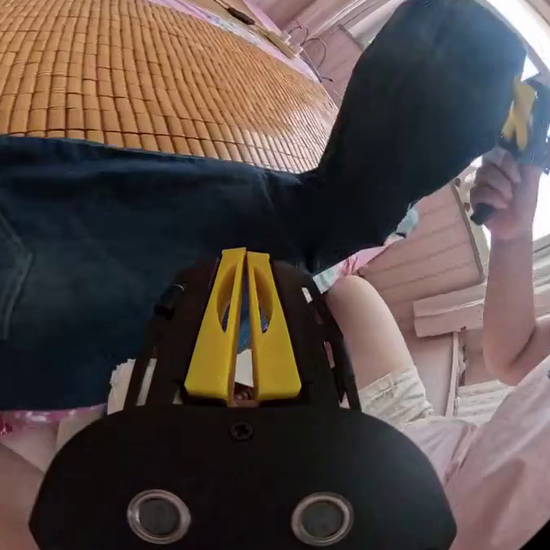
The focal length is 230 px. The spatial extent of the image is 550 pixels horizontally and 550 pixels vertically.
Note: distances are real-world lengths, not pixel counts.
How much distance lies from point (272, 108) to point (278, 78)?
0.265m

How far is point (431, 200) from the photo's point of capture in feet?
4.550

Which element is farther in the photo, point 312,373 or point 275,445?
point 312,373

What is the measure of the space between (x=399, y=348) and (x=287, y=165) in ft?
1.407

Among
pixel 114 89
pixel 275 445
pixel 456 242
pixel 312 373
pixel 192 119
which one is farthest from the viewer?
pixel 456 242

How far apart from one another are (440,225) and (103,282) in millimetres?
1871

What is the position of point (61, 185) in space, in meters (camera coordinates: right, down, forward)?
(-0.196, -0.077, 0.143)

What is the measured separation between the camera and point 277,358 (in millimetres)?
73

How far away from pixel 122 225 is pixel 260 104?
1.619 feet

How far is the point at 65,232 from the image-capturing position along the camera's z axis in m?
0.148

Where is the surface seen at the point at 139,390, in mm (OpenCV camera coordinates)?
(-40, 36, 58)

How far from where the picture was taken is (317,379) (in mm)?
68

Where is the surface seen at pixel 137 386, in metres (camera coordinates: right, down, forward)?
(-0.041, 0.035, 0.059)

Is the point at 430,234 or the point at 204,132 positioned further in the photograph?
the point at 430,234

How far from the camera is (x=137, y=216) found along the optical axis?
20.2cm

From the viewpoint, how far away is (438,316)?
1.416m

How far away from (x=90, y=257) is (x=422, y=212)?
185.2cm

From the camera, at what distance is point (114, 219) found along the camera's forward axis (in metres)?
0.184

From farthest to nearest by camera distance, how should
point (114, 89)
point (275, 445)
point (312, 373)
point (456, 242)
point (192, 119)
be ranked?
point (456, 242) → point (192, 119) → point (114, 89) → point (312, 373) → point (275, 445)

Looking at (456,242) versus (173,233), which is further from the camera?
(456,242)

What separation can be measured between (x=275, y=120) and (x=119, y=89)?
0.389 meters

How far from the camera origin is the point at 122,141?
0.709 feet

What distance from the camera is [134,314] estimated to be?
0.184 metres
